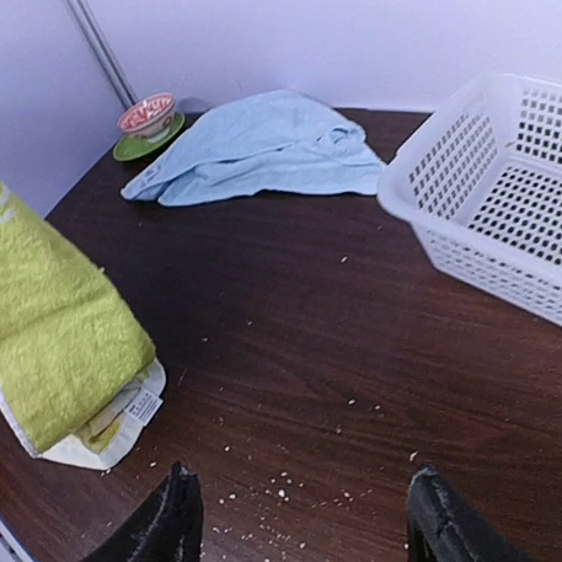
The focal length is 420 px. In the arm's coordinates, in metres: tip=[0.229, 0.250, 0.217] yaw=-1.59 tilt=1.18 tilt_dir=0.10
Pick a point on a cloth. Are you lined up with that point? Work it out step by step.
Cloth: pixel (52, 335)
Going straight down, the gripper lands at: (386, 542)
Offset right in the image ≈ -0.199 m
Offset up in the image ≈ 0.117 m
Image right, in the arm's axes = (cos(yaw), sin(yaw)) = (cos(-1.59), sin(-1.59)) = (-0.019, -1.000)
Image up, in the arm's axes = (-sin(yaw), cos(yaw)) = (1.000, -0.019)
Move = offset right · image right + offset up · image up = -0.199 · (-0.019, -1.000) + 0.117 · (1.000, -0.019) = (0.121, 0.197) m
New position = tip + move = (0.229, 0.250) + (0.121, 0.197) = (0.350, 0.447) m
Distance to move = √(0.121² + 0.197²) = 0.231 m
Lined up (within 0.02 m)? 0.231 ≥ 0.02, so no
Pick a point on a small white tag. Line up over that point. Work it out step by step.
Small white tag: pixel (145, 405)
Going straight down, the gripper lands at: (386, 542)
Offset right in the image ≈ -0.205 m
Offset up in the image ≈ 0.126 m
Image right, in the arm's axes = (cos(yaw), sin(yaw)) = (cos(-1.59), sin(-1.59)) = (-0.019, -1.000)
Image up, in the arm's axes = (-sin(yaw), cos(yaw)) = (1.000, -0.019)
Move = offset right · image right + offset up · image up = -0.205 · (-0.019, -1.000) + 0.126 · (1.000, -0.019) = (0.130, 0.203) m
New position = tip + move = (0.229, 0.250) + (0.130, 0.203) = (0.359, 0.453) m
Distance to move = √(0.130² + 0.203²) = 0.241 m
Lined up before the move (within 0.02 m)? 0.241 ≥ 0.02, so no
